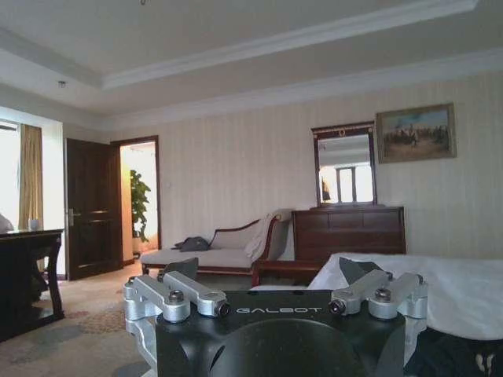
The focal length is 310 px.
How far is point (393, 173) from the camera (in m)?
3.595
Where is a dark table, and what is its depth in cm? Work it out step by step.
Pixel: (23, 267)
Opposite edges: (32, 231), (32, 329)
Apparent size = 329 - 231 = 98 px
Real size ≈ 79.8 cm
Distance = focal length × real size / apparent size = 310 × 79.8 / 98 = 252.4 cm
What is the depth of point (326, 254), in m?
3.369
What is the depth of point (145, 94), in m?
4.055
